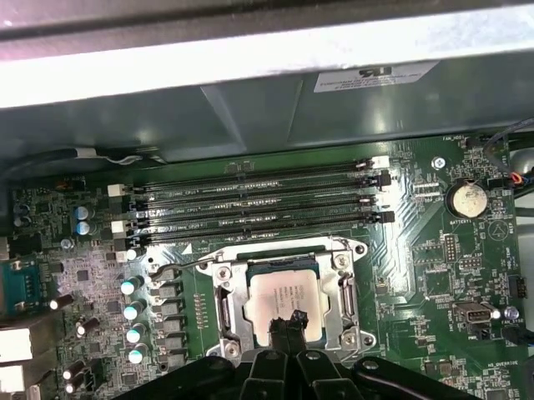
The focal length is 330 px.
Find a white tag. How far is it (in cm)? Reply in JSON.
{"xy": [371, 77], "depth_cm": 8.9}
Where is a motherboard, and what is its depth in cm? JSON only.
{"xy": [162, 267], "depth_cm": 20.1}
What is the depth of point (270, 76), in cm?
5.0
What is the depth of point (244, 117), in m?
0.122
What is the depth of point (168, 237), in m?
0.201
